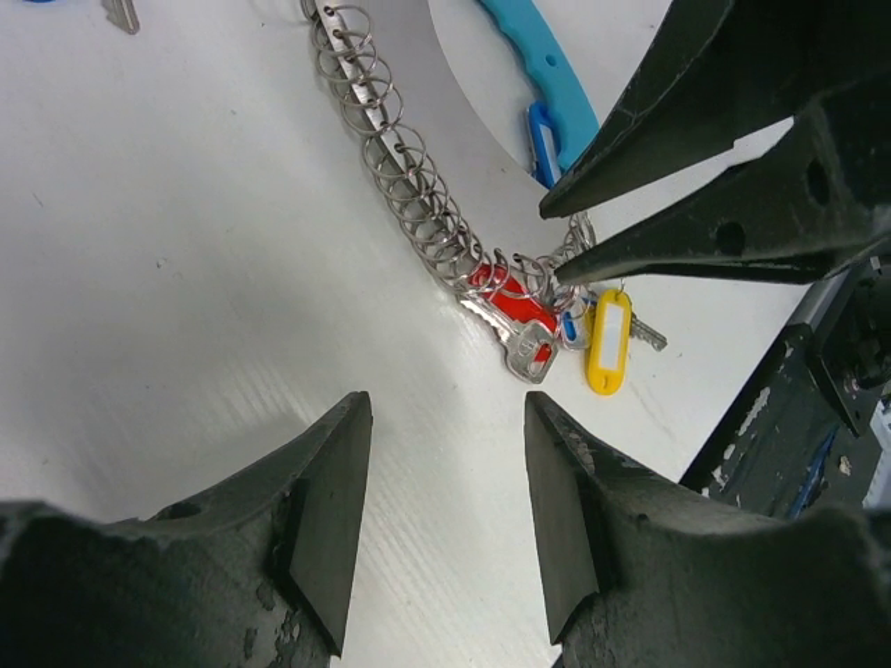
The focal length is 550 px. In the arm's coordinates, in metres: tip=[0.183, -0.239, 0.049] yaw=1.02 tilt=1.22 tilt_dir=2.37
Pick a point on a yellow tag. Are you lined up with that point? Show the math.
Yellow tag: pixel (610, 330)
Spot straight below the gripper: (380, 420)
Gap right in the image ~ 0.106 m
Gap up in the image ~ 0.045 m
Image right, in the arm's axes = (cos(yaw), sin(yaw)) = (cos(1.02), sin(1.02)) = (0.523, 0.852)
Image up, in the arm's axes = (-sin(yaw), cos(yaw)) = (-0.852, 0.523)
Move = gap right * image right + gap up * image up = 0.106 * (0.523, 0.852) + 0.045 * (-0.852, 0.523) = (0.017, 0.114) m
New position = tip + move = (0.183, -0.239) + (0.017, 0.114) = (0.200, -0.125) m
Distance to move = sqrt(0.017**2 + 0.114**2) = 0.115 m
Lined up (within 0.02 m)? 0.115 >= 0.02, so no
